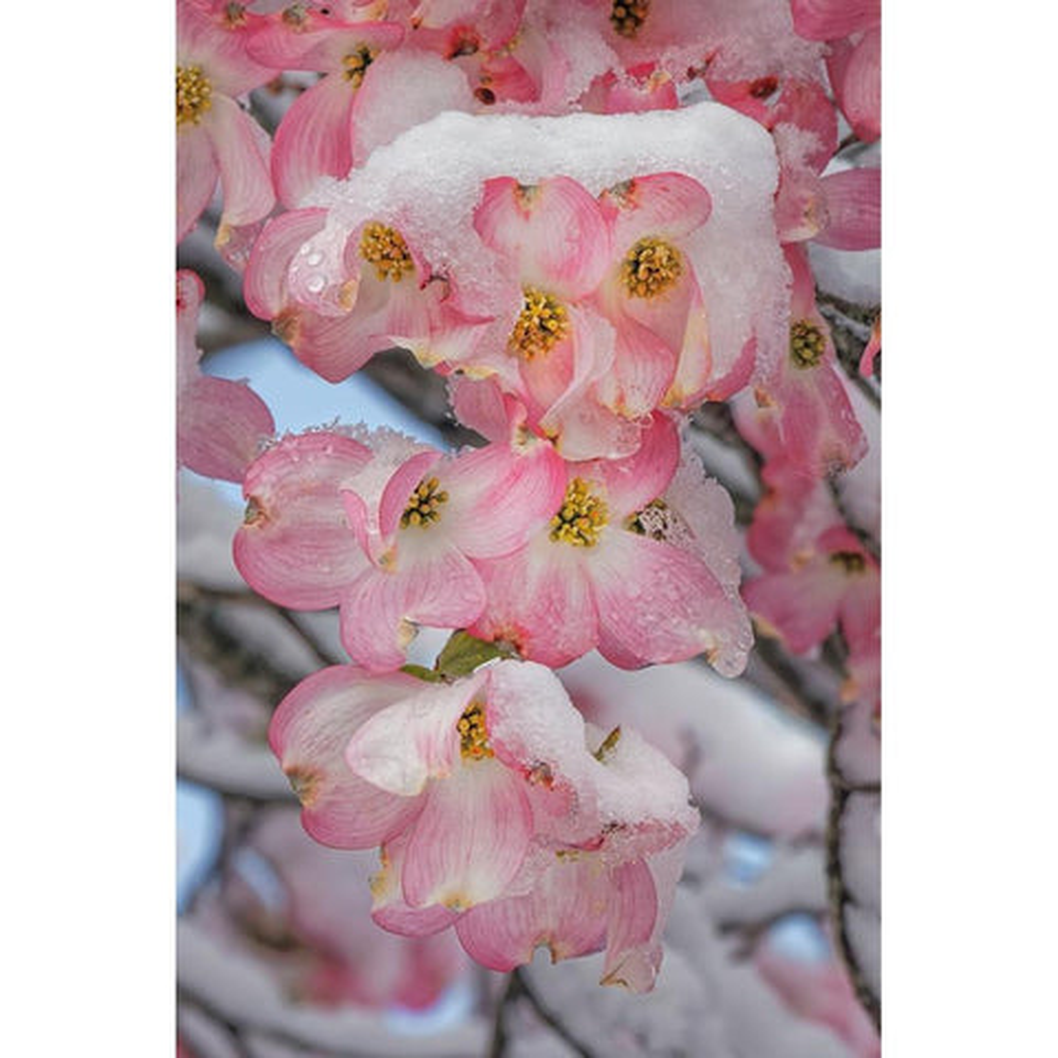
The scene depth at the pink petal near 325,763 is 69 centimeters.
The camera's distance to the pink dogwood flower near 569,843 comes out to 68 centimeters.
The camera is separated from the spot at pixel 653,241 by 66 centimeters.
Seen from the camera, the spot at pixel 724,373 lies at a depth of 68 centimeters.
The distance from the camera to the spot at pixel 228,89 is 70 centimeters.
